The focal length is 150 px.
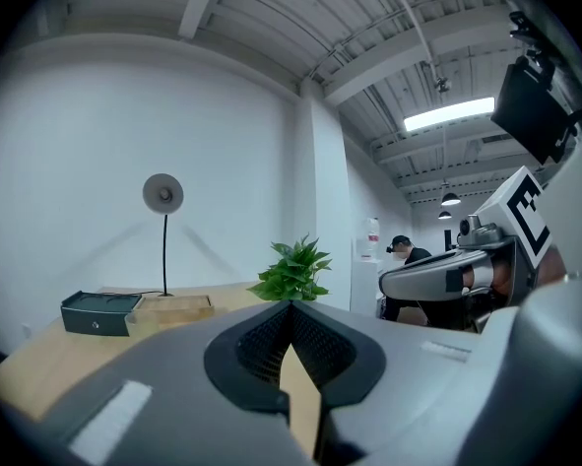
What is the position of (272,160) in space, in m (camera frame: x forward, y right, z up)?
(1.151, -0.152, 0.603)

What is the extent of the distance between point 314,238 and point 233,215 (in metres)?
0.642

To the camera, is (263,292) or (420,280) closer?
(420,280)

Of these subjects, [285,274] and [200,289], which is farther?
[200,289]

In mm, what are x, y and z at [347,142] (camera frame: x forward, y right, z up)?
(1861, 803, 1284)

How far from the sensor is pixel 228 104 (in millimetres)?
867

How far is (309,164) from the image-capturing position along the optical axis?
1.240 metres

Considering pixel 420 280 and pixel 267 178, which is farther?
pixel 267 178

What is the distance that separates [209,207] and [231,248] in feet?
0.997

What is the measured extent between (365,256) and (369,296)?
458mm

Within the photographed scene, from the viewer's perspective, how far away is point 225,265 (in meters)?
0.908

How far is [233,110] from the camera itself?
899mm

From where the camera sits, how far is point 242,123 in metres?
0.958

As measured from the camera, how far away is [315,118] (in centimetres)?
123.9

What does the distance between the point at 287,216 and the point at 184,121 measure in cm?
102.8

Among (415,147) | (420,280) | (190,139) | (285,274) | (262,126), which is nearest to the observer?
(420,280)

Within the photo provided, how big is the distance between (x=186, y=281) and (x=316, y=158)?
4.428 feet

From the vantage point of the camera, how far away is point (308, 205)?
1240 mm

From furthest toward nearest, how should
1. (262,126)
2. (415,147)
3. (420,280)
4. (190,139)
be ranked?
(415,147)
(262,126)
(190,139)
(420,280)

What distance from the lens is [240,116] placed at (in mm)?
941

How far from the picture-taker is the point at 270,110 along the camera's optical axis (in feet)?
3.669

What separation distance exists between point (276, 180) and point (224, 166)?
435 millimetres

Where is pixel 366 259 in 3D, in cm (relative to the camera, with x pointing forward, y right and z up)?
(159.3, 86.5, -30.4)
